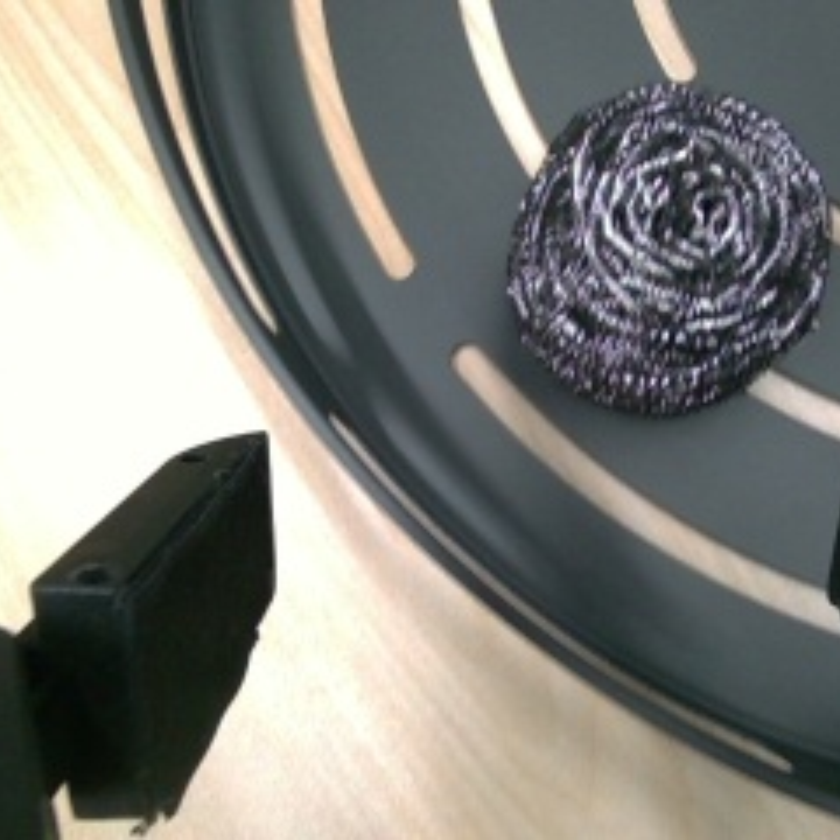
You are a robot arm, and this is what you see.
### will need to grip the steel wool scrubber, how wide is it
roughly 0.057 m

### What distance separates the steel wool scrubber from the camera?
roughly 0.134 m

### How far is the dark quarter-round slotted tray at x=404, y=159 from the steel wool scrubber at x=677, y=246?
roughly 0.075 m

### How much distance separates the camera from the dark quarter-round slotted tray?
roughly 0.178 m

